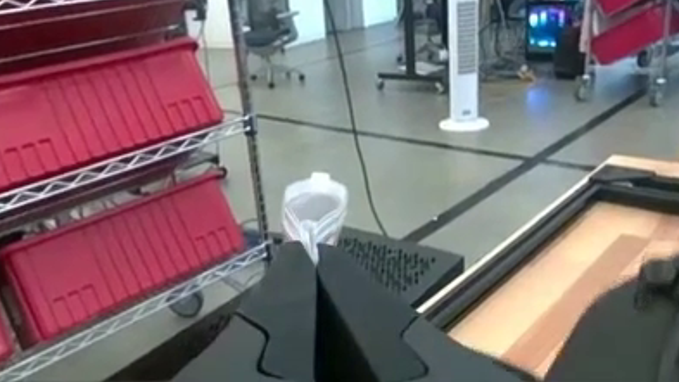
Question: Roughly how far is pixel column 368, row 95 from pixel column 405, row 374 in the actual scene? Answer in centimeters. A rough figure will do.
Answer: approx 464 centimeters

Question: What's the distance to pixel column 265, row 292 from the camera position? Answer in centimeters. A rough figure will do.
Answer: Maybe 8 centimeters.

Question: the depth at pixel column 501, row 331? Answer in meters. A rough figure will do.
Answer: 0.53 meters.

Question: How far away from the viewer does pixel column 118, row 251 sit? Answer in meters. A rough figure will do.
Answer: The camera is 1.19 meters from pixel column 118, row 251.

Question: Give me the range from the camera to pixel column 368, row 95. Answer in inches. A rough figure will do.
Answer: 182 inches from the camera.

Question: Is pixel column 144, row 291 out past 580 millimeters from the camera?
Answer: Yes

